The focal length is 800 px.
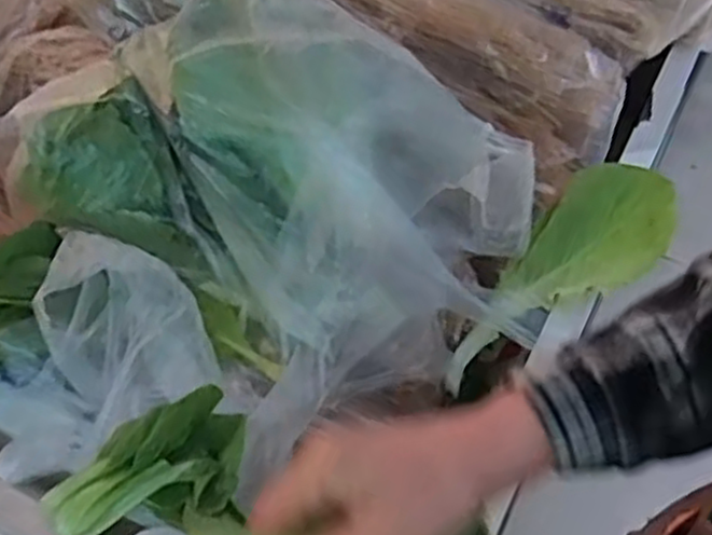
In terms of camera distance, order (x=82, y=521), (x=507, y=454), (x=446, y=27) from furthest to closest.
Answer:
1. (x=446, y=27)
2. (x=82, y=521)
3. (x=507, y=454)

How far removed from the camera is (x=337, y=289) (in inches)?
24.01

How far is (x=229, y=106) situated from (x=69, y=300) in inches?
7.47

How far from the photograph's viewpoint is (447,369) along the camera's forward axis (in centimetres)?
67.7

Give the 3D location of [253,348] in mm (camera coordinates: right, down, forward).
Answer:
(-80, 63, 624)

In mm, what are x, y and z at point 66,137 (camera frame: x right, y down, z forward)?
(-231, -103, 630)

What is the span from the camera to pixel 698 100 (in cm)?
210.6

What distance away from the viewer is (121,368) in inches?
22.35

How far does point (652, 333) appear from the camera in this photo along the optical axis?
0.372 meters

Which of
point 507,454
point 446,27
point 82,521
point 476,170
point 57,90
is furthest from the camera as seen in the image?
point 446,27

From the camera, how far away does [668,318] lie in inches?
14.87

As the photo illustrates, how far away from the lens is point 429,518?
34.8cm

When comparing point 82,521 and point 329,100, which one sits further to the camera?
point 329,100

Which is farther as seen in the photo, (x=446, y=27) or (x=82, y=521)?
(x=446, y=27)

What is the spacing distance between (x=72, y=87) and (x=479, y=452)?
473mm

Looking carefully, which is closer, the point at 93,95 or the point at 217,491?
the point at 217,491

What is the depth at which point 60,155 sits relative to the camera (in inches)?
24.86

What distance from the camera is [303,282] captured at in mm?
606

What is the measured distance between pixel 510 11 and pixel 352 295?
0.315m

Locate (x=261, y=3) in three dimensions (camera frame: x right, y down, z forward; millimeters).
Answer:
(-79, -219, 653)

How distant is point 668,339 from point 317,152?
339 mm

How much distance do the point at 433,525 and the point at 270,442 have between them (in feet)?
0.723

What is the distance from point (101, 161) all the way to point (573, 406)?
1.411ft
